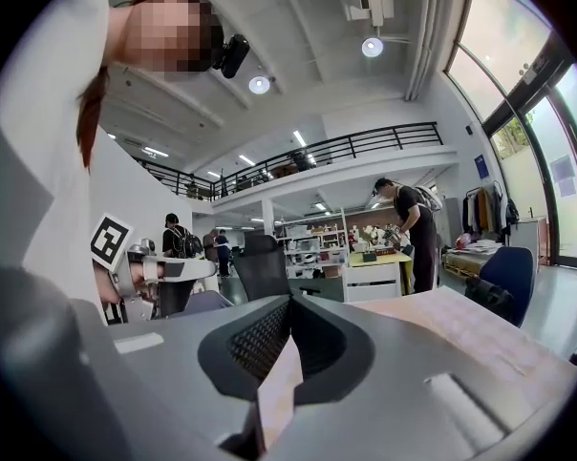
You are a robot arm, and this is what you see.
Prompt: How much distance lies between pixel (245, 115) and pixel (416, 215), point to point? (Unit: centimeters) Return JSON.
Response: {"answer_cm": 620.6}

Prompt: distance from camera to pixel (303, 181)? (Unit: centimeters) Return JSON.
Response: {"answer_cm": 362.2}

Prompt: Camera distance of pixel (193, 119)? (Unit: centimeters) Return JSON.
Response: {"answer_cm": 412.9}

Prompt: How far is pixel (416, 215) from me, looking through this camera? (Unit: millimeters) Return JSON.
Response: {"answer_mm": 1238}

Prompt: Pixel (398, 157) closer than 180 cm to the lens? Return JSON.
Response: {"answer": false}

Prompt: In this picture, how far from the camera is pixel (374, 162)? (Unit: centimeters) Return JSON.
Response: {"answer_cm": 288.6}

